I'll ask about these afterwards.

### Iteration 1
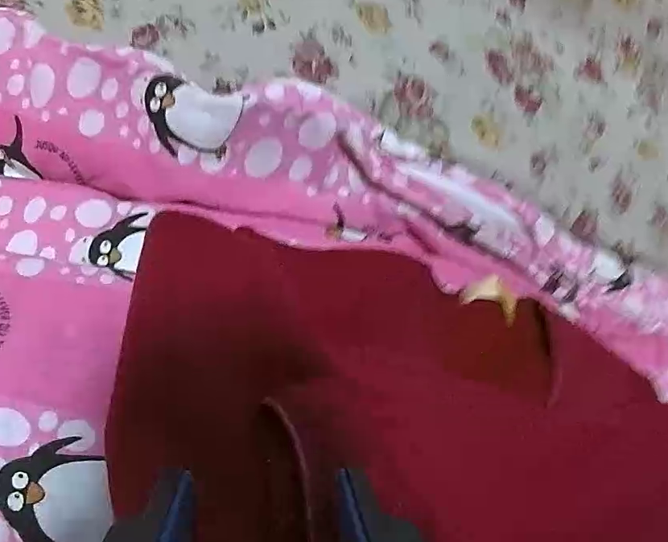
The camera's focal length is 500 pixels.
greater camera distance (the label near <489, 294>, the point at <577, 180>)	the point at <577, 180>

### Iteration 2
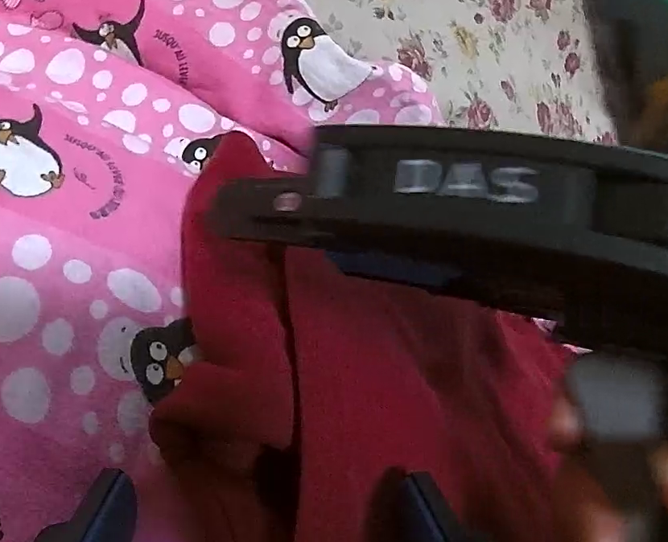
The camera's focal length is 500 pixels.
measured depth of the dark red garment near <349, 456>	11.9 cm
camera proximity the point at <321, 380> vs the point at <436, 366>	the point at <321, 380>

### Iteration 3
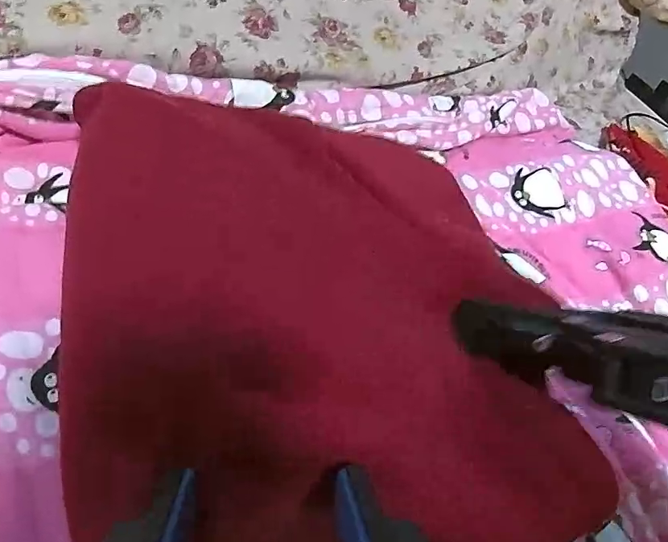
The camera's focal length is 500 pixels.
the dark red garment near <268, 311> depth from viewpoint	14.8 cm
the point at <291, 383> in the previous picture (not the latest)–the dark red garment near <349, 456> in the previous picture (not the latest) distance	2.4 cm
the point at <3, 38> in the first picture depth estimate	20.7 cm

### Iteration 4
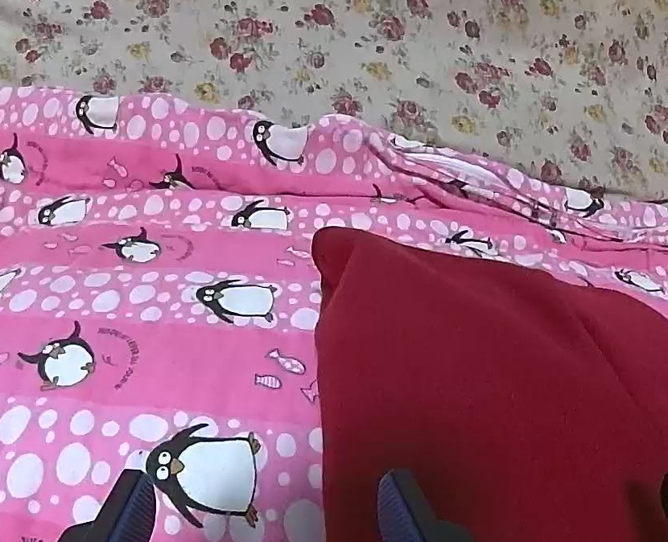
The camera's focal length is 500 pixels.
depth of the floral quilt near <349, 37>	48.9 cm
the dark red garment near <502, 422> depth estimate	17.6 cm
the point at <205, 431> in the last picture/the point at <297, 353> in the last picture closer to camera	the point at <205, 431> in the last picture
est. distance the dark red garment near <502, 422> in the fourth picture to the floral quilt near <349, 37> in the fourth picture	44.0 cm
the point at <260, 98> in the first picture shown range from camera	23.7 cm
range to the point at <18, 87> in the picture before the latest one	23.9 cm
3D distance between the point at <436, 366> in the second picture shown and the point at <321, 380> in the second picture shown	5.3 cm
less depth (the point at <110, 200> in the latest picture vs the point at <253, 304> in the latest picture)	the point at <253, 304> in the latest picture
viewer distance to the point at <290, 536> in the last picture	17.9 cm
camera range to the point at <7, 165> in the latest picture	43.7 cm
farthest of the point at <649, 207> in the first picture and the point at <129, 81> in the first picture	the point at <649, 207> in the first picture
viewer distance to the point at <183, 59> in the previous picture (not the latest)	30.5 cm
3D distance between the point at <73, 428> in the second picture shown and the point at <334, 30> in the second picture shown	26.9 cm
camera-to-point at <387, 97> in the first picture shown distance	28.8 cm
